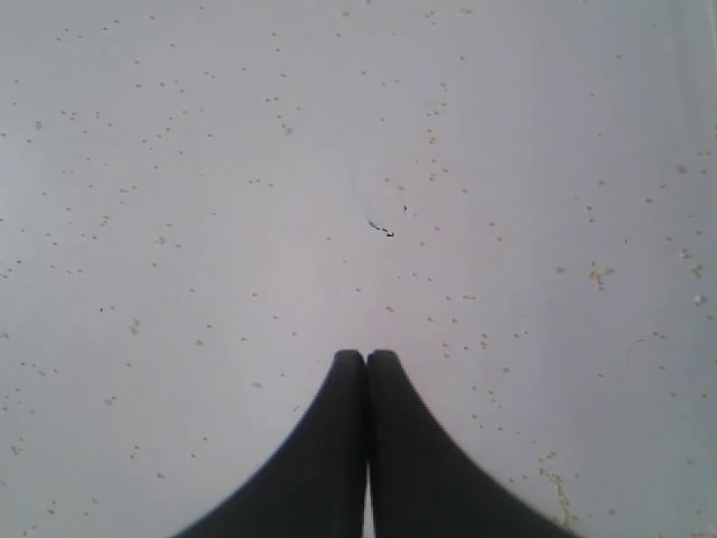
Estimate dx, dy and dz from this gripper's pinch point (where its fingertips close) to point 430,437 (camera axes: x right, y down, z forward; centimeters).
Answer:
(0.9, -0.3, -3.8)

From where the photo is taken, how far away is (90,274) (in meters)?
0.320

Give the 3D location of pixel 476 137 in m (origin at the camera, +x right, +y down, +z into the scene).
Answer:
(0.060, -0.054, 0.277)

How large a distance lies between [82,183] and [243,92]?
11.1 cm

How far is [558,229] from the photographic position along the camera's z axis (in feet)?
0.869

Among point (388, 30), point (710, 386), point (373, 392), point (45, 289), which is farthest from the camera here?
point (45, 289)

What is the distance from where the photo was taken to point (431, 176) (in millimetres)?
281

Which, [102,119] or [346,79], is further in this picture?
[102,119]

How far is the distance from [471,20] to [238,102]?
0.132 m

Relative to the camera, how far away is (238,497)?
0.067 m

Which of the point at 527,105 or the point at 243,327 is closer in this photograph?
the point at 527,105

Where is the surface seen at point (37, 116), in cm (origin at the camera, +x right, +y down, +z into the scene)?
(-19.3, -7.8, 33.8)

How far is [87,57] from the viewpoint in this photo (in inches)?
13.13

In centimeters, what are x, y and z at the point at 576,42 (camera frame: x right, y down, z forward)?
(10.7, -9.8, 27.0)

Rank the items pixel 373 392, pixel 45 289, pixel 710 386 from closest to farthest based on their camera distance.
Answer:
pixel 373 392, pixel 710 386, pixel 45 289

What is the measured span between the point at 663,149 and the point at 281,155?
0.188 meters

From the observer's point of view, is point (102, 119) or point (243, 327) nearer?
point (243, 327)

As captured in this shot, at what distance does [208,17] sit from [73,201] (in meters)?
0.133

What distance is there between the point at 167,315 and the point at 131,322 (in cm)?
2.2

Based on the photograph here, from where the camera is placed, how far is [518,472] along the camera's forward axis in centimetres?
26.0

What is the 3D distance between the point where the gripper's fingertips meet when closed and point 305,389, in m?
0.174

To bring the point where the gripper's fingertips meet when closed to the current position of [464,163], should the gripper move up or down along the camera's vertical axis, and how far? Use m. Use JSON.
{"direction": "up", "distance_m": 0.073}

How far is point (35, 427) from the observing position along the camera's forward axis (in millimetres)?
319

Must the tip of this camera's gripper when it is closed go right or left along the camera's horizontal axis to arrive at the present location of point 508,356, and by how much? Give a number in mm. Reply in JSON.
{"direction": "right", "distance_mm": 71}

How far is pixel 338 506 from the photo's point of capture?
2.54 inches

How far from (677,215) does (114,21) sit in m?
0.323

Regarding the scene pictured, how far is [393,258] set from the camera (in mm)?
282
